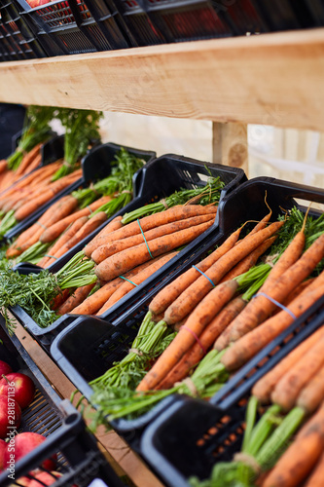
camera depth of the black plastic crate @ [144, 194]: 106.3 cm.
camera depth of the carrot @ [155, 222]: 98.3 cm.
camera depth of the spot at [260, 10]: 61.0 cm.
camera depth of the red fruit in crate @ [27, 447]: 81.8 cm.
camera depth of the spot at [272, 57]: 58.1 cm.
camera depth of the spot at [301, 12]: 58.8 cm.
